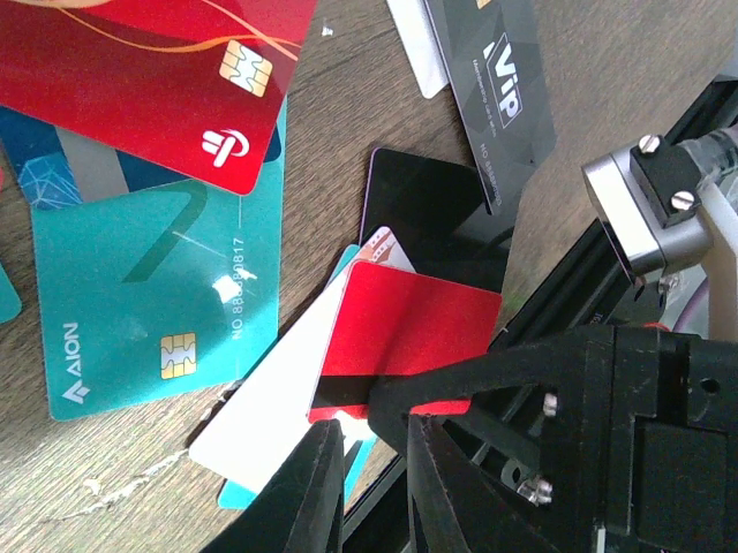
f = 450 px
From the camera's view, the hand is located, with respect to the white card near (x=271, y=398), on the right.
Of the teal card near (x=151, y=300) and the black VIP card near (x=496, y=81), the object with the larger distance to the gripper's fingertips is the black VIP card.
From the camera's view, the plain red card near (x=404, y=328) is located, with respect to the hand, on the right.
